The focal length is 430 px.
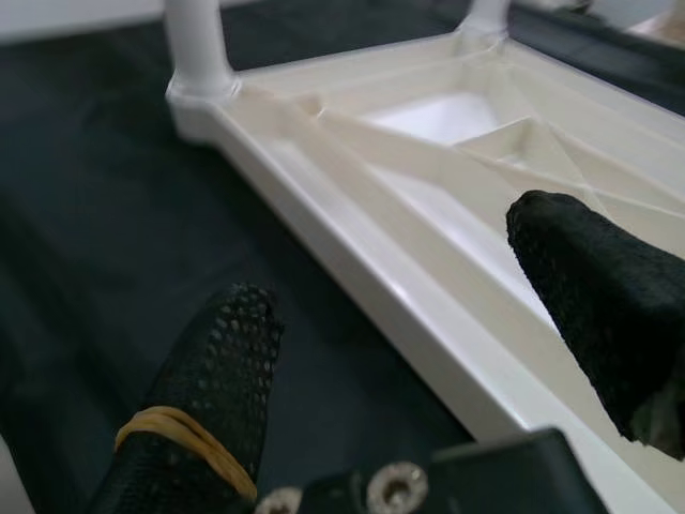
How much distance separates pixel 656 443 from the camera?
2.45 inches

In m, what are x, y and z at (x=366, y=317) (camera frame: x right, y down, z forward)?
(0.011, 0.032, 0.210)

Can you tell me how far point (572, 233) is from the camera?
7.7 cm

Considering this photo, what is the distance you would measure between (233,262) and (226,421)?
0.16 meters

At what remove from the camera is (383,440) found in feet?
0.57

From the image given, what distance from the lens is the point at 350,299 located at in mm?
215

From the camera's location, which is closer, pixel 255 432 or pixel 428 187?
pixel 255 432

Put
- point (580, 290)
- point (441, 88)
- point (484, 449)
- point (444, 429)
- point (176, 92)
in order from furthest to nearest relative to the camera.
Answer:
point (441, 88) → point (176, 92) → point (444, 429) → point (580, 290) → point (484, 449)

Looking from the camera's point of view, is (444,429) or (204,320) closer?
(204,320)

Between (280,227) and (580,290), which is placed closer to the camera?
(580,290)

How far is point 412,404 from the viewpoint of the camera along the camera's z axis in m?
0.19

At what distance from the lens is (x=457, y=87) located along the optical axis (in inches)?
15.68

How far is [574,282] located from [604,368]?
0.01 meters

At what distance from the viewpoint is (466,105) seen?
1.260ft

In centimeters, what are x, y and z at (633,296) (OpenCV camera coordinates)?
(4.0, 0.6, 6.0)

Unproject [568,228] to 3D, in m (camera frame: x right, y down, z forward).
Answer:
(0.041, -0.004, 0.079)

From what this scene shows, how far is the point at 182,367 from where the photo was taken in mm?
69

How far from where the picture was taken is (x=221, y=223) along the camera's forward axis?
24.3 cm

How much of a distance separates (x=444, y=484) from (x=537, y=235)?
5.5cm

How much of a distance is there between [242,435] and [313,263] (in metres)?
0.16

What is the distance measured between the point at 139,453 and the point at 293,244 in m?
0.18

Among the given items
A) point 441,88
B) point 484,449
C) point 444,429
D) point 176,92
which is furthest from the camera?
point 441,88

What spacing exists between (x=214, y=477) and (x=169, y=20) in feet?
0.92
